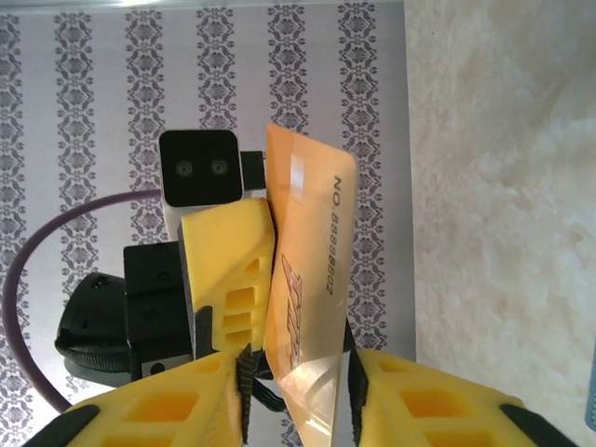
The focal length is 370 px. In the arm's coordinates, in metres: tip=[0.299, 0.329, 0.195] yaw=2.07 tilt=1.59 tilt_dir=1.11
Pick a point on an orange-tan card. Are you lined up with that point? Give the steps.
Orange-tan card: pixel (311, 174)
Spot straight below the gripper: (311, 365)
Offset right in the picture ~ -0.034 m
Offset up in the picture ~ -0.035 m, after correcting for the viewing angle (in raw pixels, the point is above the landing spot)
Picture right, in the arm's axes = (cos(yaw), sin(yaw)) = (cos(2.07), sin(2.07)) = (-0.479, 0.878)
Picture up, in the arm's axes = (-sin(yaw), cos(yaw)) = (-0.878, -0.479)
Move = offset right * picture right + offset up * picture up = -0.034 * (-0.479, 0.878) + (-0.035) * (-0.878, -0.479) = (0.047, -0.013) m
Goal = tip + move = (0.299, 0.329) + (0.047, -0.013) = (0.346, 0.316) m
Length of the move = sqrt(0.047**2 + (-0.013)**2) = 0.049 m
Lined up (within 0.02 m)? 0.049 >= 0.02, so no
